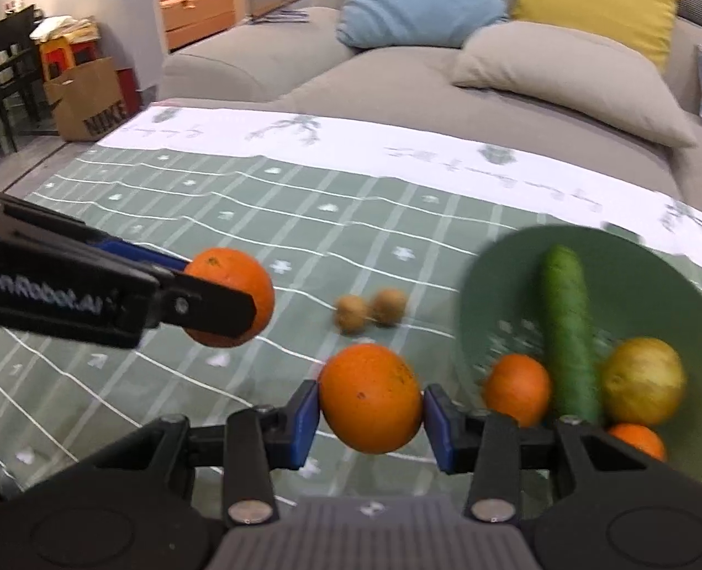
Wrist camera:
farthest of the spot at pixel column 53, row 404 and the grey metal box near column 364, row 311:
grey metal box not visible
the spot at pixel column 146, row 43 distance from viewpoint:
178.6 centimetres
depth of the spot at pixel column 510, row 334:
29.0 centimetres
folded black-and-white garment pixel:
no folded black-and-white garment visible
